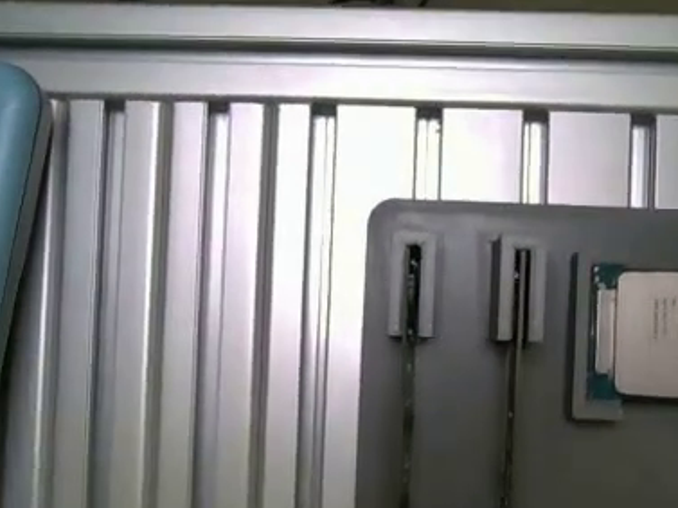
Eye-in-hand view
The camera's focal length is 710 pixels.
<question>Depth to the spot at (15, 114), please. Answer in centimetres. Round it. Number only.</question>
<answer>24</answer>
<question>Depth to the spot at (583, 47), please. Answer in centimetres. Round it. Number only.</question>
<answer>26</answer>
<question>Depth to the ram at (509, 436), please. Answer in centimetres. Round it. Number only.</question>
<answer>24</answer>
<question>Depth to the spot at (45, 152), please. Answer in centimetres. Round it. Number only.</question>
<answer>26</answer>
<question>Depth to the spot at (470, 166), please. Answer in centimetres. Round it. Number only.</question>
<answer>26</answer>
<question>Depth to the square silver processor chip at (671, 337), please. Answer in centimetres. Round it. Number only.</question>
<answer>23</answer>
